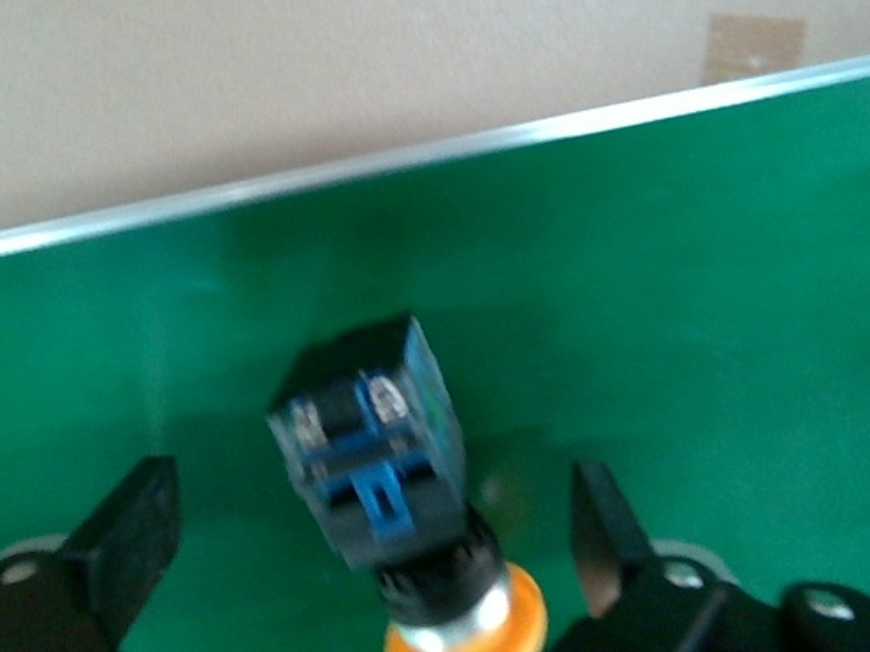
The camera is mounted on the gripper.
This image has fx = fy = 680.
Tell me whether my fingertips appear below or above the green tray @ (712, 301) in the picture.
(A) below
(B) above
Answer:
(A)
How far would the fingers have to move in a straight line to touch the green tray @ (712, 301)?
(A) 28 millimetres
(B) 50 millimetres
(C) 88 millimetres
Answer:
(C)
